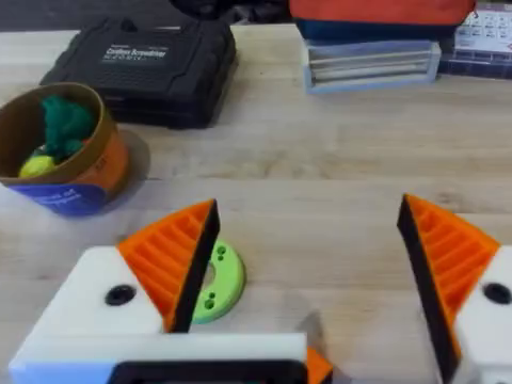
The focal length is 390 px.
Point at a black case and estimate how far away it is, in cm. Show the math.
Position in the image: (155, 69)
Opposite edges: (52, 68), (227, 76)
Size in pixels = sqrt((227 - 52)**2 + (76 - 68)**2) = 175 px
True size ~ 23.5 cm
Depth = focal length * true size / size in pixels = 390 * 23.5 / 175 = 52.4 cm
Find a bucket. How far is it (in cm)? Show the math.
Position in the image: (79, 186)
Opposite edges: (31, 198), (89, 87)
Size in pixels = sqrt((89 - 31)**2 + (198 - 87)**2) = 125 px
True size ~ 14.0 cm
Depth = focal length * true size / size in pixels = 390 * 14.0 / 125 = 43.7 cm
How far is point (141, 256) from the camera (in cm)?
14.0
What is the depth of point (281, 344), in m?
0.092
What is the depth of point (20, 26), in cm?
216.7
